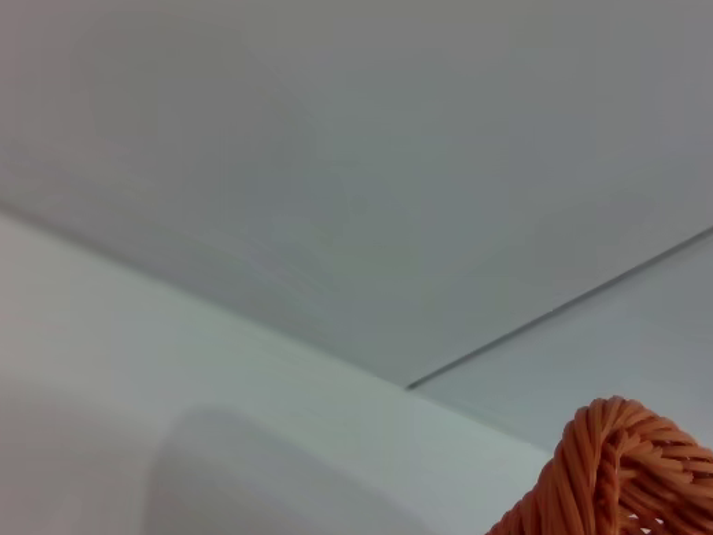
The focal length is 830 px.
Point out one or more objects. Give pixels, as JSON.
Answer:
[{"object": "basket", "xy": [608, 523]}]

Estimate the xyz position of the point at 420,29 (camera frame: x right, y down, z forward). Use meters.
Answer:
(0.019, -0.073, 0.259)

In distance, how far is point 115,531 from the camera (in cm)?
28.8

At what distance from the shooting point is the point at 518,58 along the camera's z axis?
0.897ft

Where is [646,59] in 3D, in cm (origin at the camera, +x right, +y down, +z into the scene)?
(9.5, -6.8, 28.2)

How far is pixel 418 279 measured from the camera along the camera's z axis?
0.367m

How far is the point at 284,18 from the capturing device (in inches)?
9.93

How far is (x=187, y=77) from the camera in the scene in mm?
267

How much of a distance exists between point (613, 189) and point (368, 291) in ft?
0.358

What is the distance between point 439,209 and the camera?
0.329 m

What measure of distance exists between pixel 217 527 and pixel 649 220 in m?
0.216

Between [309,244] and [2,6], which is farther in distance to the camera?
[309,244]

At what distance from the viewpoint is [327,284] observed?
0.360 meters

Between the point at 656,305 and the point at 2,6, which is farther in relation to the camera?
the point at 656,305

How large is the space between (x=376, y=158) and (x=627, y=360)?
0.227 meters

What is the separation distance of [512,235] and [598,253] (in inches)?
1.79

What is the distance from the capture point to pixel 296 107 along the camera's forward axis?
279mm

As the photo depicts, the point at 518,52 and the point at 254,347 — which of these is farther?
the point at 254,347
